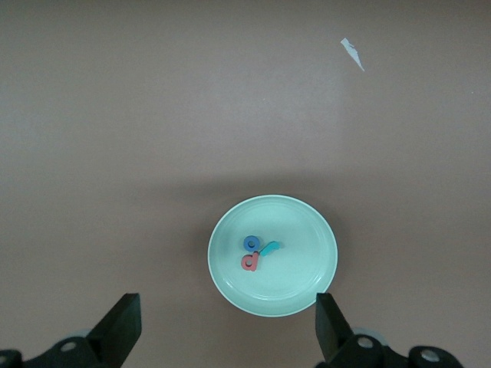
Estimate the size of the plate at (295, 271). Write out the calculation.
Actual size ≈ 19.6 cm
Opposite edges: (208, 255), (337, 255)
Size in the image = 337 - 208 = 129 px
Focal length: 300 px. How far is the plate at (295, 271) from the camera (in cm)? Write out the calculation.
Depth = focal length · actual size / size in the image = 300 · 19.6 / 129 = 45.6 cm
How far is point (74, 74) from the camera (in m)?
0.445
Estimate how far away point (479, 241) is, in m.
0.464
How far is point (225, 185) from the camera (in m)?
0.464
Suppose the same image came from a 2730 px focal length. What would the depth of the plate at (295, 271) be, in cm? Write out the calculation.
Depth = focal length · actual size / size in the image = 2730 · 19.6 / 129 = 414.8 cm
